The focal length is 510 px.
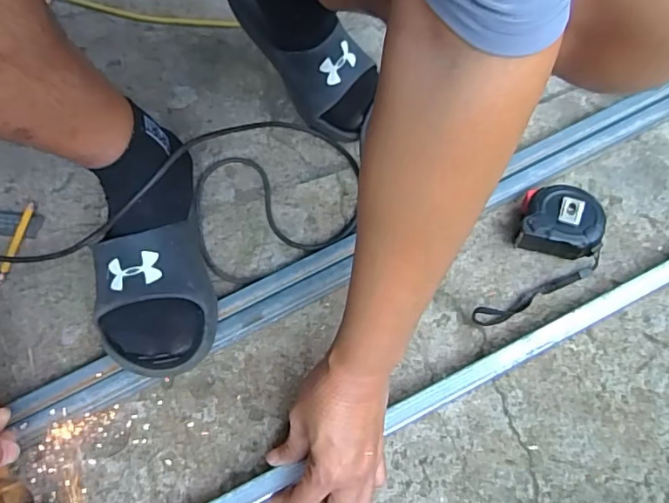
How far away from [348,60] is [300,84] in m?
0.067

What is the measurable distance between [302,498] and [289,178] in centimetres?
36.0

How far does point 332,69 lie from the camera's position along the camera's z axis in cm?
61.0

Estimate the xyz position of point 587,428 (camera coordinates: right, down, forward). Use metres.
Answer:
(0.234, 0.163, 0.466)

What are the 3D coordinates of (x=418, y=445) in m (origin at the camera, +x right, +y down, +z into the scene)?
(0.077, 0.178, 0.462)

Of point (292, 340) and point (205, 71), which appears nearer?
point (292, 340)

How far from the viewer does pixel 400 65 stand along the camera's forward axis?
27.2 cm

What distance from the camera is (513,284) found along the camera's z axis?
1.763 ft

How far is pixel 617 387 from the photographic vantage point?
1.583 feet

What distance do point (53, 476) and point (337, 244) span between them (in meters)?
0.340

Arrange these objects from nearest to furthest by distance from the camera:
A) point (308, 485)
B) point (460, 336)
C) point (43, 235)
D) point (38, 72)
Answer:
1. point (38, 72)
2. point (308, 485)
3. point (460, 336)
4. point (43, 235)

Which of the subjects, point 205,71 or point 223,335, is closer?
point 223,335

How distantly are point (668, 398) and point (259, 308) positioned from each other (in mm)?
400

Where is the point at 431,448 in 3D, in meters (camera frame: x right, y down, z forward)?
(0.088, 0.179, 0.461)

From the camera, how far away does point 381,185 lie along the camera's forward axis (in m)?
0.303

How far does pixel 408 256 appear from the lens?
314 mm

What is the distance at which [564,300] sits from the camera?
527 mm

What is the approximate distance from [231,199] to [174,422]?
0.259 m

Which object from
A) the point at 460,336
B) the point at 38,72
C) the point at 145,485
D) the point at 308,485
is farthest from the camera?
the point at 460,336

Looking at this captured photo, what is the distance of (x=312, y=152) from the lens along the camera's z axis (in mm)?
635

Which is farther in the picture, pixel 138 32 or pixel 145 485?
pixel 138 32

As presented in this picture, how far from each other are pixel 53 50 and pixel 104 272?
0.225 m

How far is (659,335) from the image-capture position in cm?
50.6
